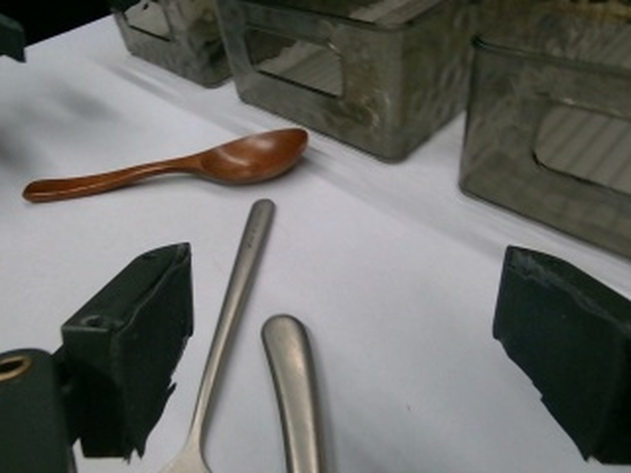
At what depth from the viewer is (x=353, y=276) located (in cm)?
19.3

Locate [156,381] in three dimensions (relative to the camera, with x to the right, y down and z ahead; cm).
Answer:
(-2.9, 2.6, 7.6)

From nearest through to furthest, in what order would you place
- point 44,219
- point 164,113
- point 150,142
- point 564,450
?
point 564,450 < point 44,219 < point 150,142 < point 164,113

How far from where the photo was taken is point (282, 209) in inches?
9.07

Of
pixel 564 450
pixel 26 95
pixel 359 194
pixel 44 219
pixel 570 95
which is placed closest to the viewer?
pixel 564 450

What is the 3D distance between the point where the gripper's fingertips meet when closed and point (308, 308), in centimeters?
7.6

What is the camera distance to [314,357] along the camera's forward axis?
0.551 feet

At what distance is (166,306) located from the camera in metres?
0.079

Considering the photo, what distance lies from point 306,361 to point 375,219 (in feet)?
0.274

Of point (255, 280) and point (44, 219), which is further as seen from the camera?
point (44, 219)

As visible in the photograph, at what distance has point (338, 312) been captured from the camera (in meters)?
0.181

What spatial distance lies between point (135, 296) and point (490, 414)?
0.411ft

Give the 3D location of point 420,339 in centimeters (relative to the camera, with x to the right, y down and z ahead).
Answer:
(4.0, 4.0, 16.7)

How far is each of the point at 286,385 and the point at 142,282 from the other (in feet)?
0.322

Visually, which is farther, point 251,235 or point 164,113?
point 164,113

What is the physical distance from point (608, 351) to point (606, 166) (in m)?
0.190

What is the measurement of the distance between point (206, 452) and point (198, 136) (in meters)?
0.212

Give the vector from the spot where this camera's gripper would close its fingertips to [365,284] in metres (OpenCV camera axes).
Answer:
(0.017, 0.015, 0.076)

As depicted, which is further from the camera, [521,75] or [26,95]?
[26,95]

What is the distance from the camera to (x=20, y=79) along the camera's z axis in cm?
42.0

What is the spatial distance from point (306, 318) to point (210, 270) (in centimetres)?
5.7

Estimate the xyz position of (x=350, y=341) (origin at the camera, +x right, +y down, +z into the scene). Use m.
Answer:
(0.013, 0.042, 0.170)

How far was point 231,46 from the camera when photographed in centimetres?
28.7

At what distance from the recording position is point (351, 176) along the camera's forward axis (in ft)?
0.794

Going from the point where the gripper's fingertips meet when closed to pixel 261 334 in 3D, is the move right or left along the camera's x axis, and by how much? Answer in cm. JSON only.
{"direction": "left", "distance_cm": 2.7}

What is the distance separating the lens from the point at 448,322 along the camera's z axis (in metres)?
0.170

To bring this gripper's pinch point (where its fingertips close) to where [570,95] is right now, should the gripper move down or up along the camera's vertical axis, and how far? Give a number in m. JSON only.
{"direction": "up", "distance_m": 0.058}
